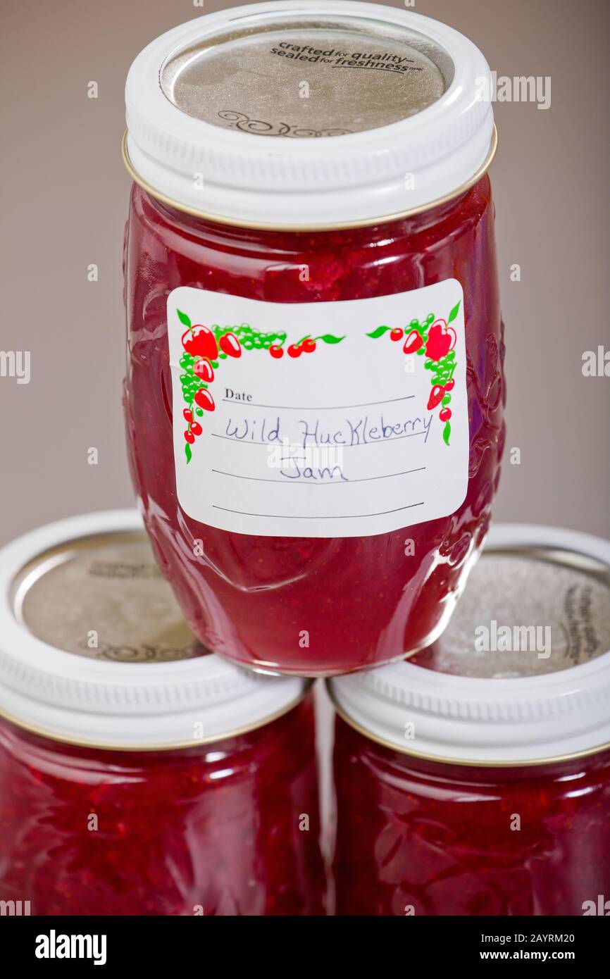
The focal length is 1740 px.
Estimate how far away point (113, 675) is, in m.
0.373
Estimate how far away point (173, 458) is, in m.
0.347
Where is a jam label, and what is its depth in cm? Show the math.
Pixel: (320, 411)
Opposite edges: (173, 411), (467, 411)
Span in pixels = 467 − 173 = 294 px
Actual span ≈ 5.5 cm
Depth = focal length × actual span ÷ span in pixels = 1740 × 5.5 ÷ 294 = 32.6 cm
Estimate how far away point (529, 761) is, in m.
0.362
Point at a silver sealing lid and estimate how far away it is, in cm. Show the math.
Pixel: (308, 75)
Opposite edges: (160, 83), (452, 70)
Span in pixels = √((452 − 160)² + (83 − 70)²) = 292 px
Actual span ≈ 5.8 cm
Depth = focal length × actual span ÷ span in pixels = 1740 × 5.8 ÷ 292 = 34.6 cm
